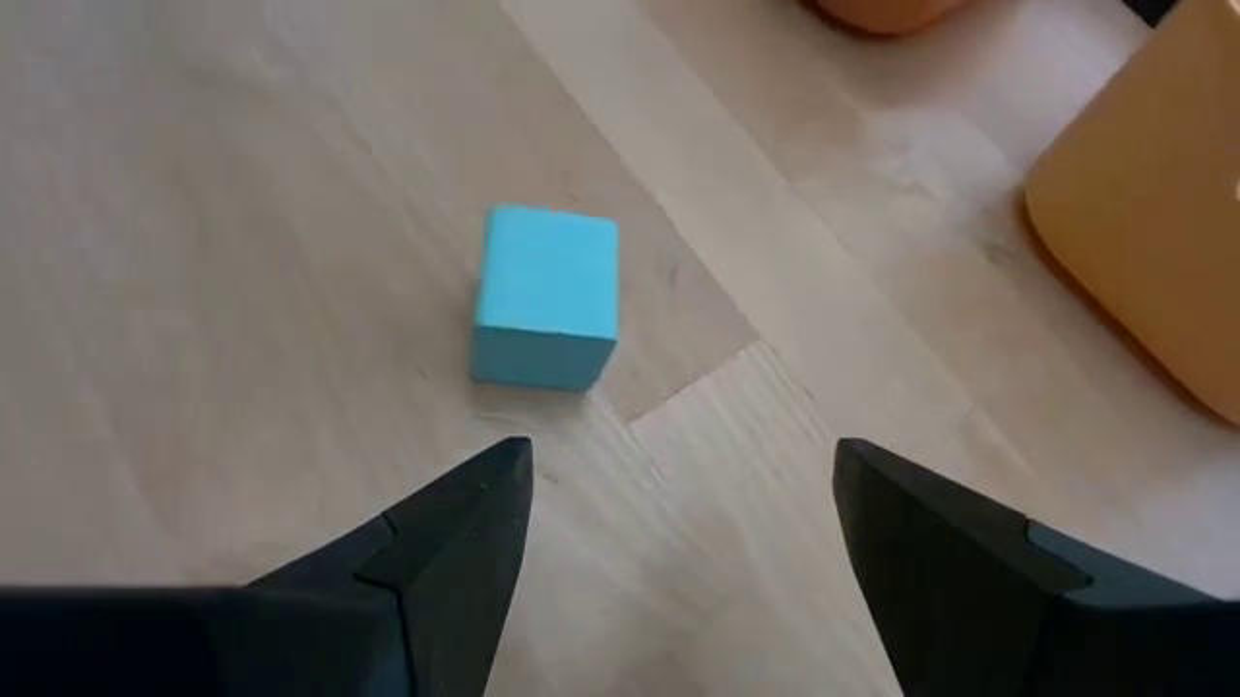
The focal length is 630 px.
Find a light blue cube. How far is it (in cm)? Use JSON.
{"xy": [549, 293], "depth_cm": 13.1}
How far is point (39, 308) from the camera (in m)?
0.133
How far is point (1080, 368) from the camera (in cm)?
19.7
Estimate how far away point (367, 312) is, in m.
0.150
